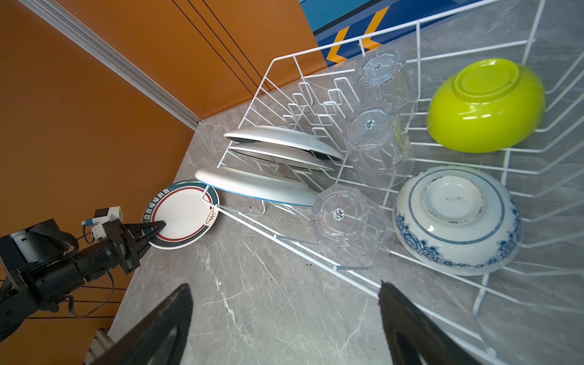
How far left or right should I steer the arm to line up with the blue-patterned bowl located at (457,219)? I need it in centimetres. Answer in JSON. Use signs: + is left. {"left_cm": -16.4}
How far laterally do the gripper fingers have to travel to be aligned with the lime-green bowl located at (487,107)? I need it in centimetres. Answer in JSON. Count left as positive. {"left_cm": -21.8}
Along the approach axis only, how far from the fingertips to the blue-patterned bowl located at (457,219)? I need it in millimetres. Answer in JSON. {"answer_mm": 92}
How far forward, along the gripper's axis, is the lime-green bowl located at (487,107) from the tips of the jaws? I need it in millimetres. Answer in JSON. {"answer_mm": 161}
